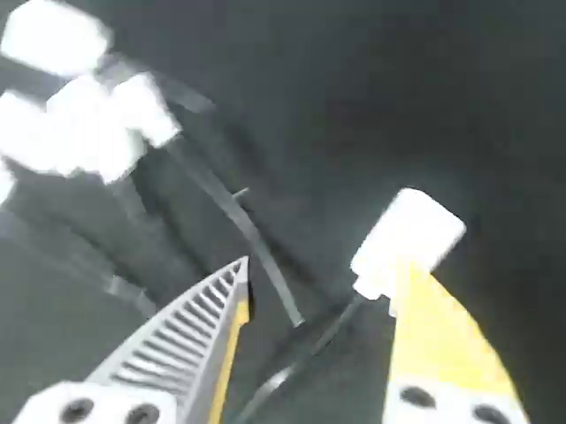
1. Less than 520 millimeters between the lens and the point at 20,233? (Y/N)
Y
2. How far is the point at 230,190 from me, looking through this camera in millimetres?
~233 millimeters
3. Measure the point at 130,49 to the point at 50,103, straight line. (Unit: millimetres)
~62 millimeters
